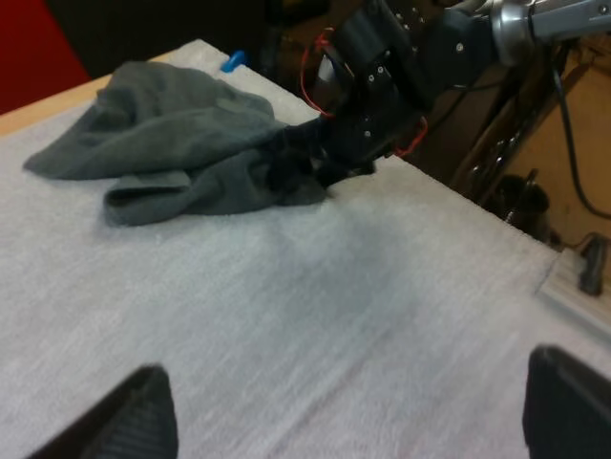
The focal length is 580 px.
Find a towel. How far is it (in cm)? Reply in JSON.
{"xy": [183, 139], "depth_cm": 63.3}
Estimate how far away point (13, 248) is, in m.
0.52
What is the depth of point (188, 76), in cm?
70.0
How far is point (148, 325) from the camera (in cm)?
48.5
